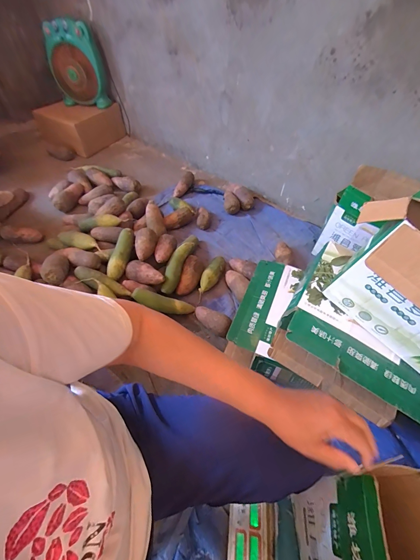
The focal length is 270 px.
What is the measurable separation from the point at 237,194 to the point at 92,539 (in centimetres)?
125.2

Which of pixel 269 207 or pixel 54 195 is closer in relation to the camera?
pixel 54 195

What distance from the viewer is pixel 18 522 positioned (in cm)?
18.1

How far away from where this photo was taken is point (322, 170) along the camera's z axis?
1089 millimetres

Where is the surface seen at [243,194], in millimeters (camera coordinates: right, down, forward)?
(159, -408, 1278)

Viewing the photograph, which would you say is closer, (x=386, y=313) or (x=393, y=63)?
(x=386, y=313)

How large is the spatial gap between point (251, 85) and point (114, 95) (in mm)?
727

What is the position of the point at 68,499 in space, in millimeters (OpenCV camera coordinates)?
(-114, 176, 215)

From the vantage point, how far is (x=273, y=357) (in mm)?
720

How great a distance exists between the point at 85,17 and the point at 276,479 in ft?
5.149

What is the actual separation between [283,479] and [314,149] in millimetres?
1095

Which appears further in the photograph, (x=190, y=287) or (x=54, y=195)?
(x=54, y=195)

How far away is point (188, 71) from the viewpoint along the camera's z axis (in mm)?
1138

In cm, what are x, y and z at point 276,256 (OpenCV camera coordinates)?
(26.7, -9.2, 107.3)

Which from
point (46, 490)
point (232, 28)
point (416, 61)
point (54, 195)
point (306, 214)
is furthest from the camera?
point (306, 214)

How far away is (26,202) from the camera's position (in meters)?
1.105

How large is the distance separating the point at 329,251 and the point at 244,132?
2.461ft

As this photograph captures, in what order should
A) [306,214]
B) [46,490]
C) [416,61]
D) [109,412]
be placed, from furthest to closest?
1. [306,214]
2. [416,61]
3. [109,412]
4. [46,490]

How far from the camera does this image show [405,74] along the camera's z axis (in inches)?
29.94

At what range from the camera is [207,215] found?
3.905 feet

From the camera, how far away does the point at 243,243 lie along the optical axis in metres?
1.143

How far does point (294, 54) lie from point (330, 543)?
1.240 metres

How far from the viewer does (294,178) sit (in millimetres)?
1185
